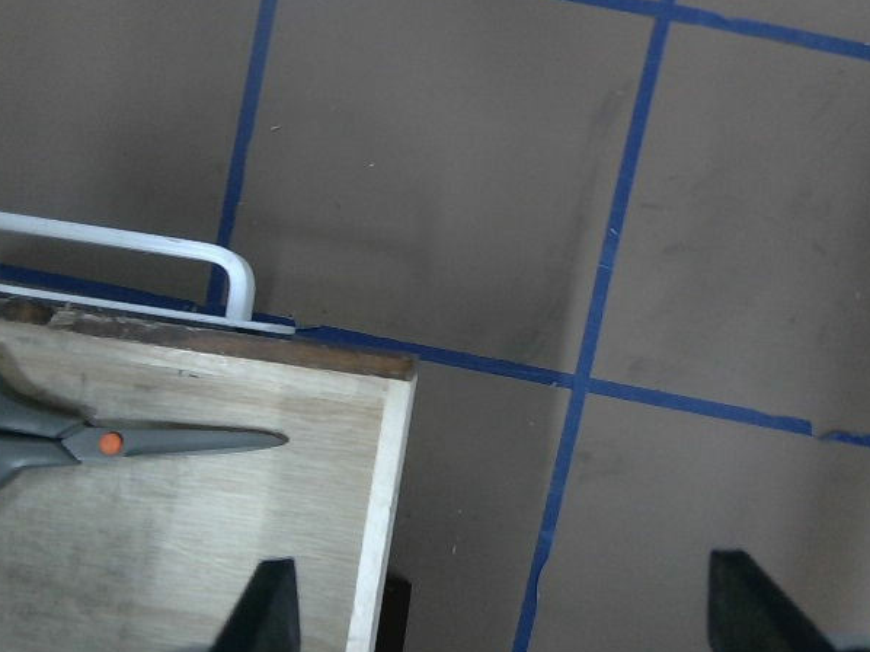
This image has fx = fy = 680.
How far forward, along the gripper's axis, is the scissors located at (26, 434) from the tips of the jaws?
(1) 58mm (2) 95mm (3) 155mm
3
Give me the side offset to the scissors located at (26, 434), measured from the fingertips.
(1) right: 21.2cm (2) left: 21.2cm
2
